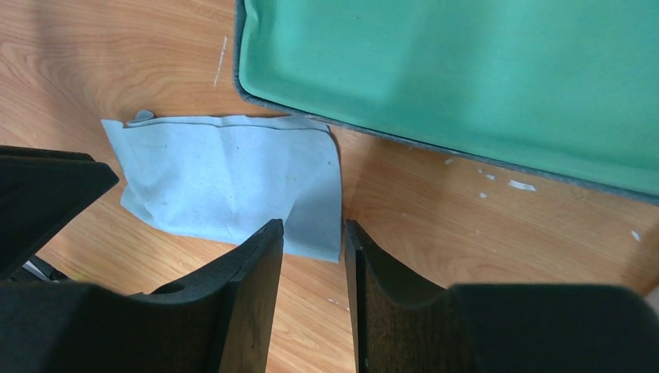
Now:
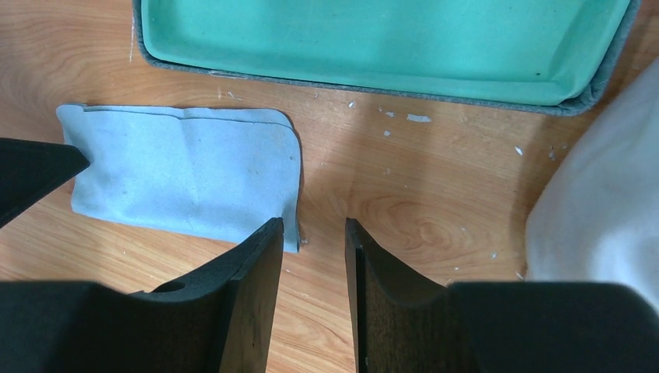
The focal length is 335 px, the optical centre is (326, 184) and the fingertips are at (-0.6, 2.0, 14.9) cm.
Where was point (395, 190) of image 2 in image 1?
[481, 253]
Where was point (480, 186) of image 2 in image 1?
[581, 263]
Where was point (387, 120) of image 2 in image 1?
[486, 182]
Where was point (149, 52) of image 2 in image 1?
[243, 87]
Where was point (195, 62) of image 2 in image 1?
[290, 103]
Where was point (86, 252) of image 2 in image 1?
[142, 256]
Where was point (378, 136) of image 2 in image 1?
[473, 197]
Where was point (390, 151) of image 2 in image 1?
[484, 213]
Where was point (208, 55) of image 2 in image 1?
[304, 96]
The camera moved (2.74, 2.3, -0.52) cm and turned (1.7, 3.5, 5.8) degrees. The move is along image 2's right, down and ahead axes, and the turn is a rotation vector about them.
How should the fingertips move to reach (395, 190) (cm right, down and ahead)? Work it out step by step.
Same point in image 1: (481, 253)
Lens distortion: small
Corrected for the turn = (481, 253) rotated by (-1.7, -3.5, -5.8) degrees = (464, 247)
Shift in x = 464 - 395 = 69 px
Pixels from centre = 464 - 326 = 138 px
Depth = (focal length * move right - pixels from centre * move ahead) / shift = (335 * 2.74 - 138 * (-0.52)) / 69 = (917.9 - (-71.76)) / 69 = 989.66 / 69 = 14.3 cm
Right of the camera = (x - centre x) * depth / focal length = (395 - 326) * 14.3 / 335 = 2.9 cm
Down from the camera = (y - centre y) * depth / focal length = (190 - 184) * 14.3 / 335 = 0.3 cm
From the fingertips = (right, down, depth) - fingertips = (2.9, 0.3, 14.3) - (-0.6, 2.0, 14.9) = (3.5, -1.7, -0.6) cm
Would the fingertips close on that exact spot? maybe
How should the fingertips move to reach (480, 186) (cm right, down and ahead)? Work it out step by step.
Same point in image 1: (581, 263)
Lens distortion: small
Corrected for the turn = (581, 263) rotated by (-1.7, -3.5, -5.8) degrees = (558, 246)
Shift in x = 558 - 480 = 78 px
Pixels from centre = 558 - 326 = 232 px
Depth = (focal length * move right - pixels from centre * move ahead) / shift = (335 * 2.74 - 232 * (-0.52)) / 78 = (917.9 - (-120.64)) / 78 = 1038.54 / 78 = 13.3 cm
Right of the camera = (x - centre x) * depth / focal length = (480 - 326) * 13.3 / 335 = 6.1 cm
Down from the camera = (y - centre y) * depth / focal length = (186 - 184) * 13.3 / 335 = 0.1 cm
From the fingertips = (right, down, depth) - fingertips = (6.1, 0.1, 13.3) - (-0.6, 2.0, 14.9) = (6.7, -1.9, -1.6) cm
Would the fingertips close on that exact spot? no
